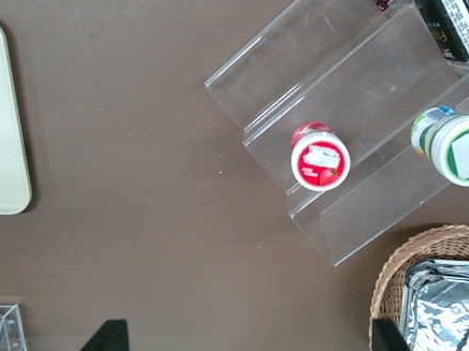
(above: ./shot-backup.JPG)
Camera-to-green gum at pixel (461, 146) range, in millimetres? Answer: 305
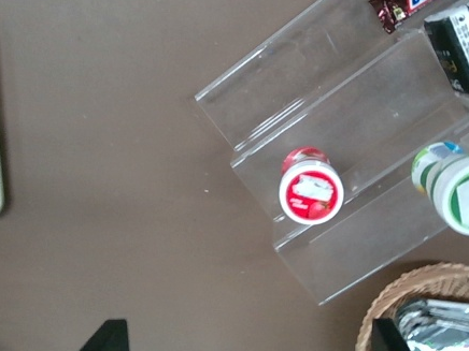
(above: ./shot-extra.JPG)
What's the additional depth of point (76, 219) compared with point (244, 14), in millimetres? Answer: 93
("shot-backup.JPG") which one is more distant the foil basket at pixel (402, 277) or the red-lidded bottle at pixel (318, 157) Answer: foil basket
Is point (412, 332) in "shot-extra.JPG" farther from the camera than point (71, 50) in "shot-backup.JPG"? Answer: No
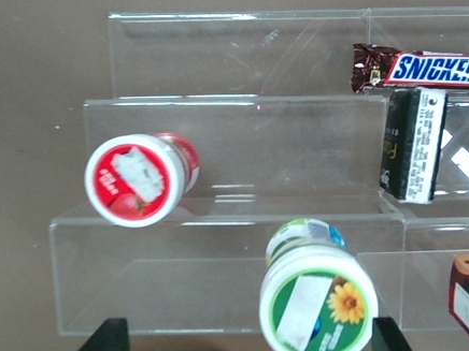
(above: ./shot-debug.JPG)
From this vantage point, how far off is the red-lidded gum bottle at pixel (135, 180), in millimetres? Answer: 248
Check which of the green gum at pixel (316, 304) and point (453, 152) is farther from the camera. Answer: point (453, 152)
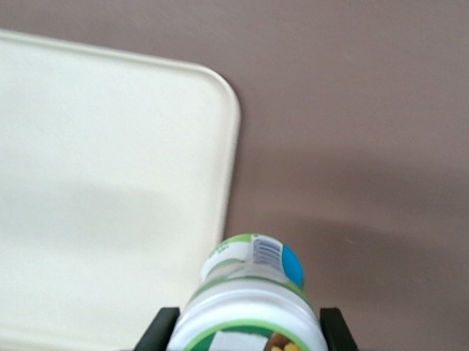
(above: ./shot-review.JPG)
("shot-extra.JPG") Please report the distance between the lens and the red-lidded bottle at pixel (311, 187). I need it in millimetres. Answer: 348
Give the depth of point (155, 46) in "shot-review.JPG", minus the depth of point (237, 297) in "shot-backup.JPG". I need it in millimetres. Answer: -309
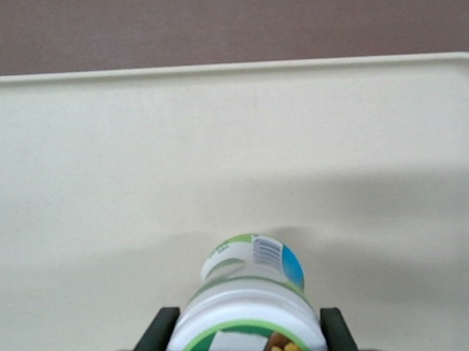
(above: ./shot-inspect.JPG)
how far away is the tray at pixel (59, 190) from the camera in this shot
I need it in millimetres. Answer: 266
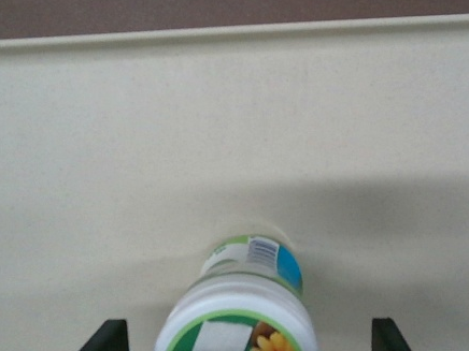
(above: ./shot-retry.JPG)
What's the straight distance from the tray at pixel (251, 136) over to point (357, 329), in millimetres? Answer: 115
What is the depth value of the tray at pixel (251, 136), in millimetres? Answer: 207
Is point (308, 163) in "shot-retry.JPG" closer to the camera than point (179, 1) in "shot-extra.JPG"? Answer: Yes
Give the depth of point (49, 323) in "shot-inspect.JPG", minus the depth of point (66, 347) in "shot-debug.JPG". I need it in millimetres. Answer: -177
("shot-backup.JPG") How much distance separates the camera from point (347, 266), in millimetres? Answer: 595
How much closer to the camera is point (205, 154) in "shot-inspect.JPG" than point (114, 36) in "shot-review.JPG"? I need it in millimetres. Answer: 68
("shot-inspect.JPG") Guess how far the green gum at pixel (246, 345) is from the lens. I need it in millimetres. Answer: 125
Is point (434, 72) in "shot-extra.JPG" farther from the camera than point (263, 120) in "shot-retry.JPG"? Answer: Yes
